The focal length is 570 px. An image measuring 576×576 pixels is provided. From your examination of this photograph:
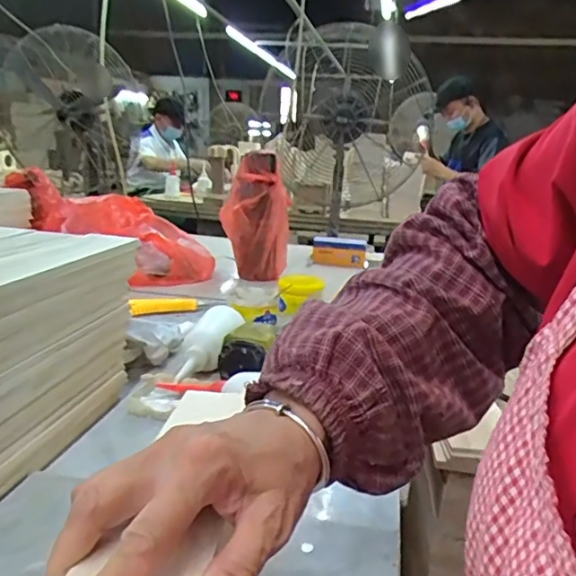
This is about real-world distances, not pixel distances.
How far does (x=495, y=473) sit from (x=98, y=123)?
2.12 metres

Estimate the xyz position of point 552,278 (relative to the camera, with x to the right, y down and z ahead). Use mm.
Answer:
(132, -5, 287)

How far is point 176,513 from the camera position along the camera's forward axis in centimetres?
23.1

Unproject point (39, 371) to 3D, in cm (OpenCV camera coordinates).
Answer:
(-20.5, 6.9, 47.6)

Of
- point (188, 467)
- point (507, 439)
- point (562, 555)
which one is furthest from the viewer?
point (188, 467)

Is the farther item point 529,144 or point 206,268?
point 206,268

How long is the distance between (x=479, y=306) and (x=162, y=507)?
0.689 ft

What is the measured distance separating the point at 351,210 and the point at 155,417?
5.518 feet

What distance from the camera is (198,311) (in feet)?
3.12

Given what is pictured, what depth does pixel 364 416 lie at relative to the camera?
299mm

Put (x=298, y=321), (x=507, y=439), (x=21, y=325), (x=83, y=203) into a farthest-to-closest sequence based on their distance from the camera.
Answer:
(x=83, y=203) → (x=21, y=325) → (x=298, y=321) → (x=507, y=439)

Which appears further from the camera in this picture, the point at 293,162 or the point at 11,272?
the point at 293,162

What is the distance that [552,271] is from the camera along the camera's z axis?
285 mm

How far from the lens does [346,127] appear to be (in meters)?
1.78

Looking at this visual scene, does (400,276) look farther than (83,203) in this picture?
No

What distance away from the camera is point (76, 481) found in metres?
0.47

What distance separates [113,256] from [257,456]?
1.187 feet

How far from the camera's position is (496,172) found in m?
0.34

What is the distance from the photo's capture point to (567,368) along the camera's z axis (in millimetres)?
204

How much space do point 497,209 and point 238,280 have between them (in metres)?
0.88

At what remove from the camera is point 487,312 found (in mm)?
340

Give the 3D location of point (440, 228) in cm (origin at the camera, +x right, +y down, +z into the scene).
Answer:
(9.6, -3.7, 35.9)

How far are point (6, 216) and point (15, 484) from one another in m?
0.68
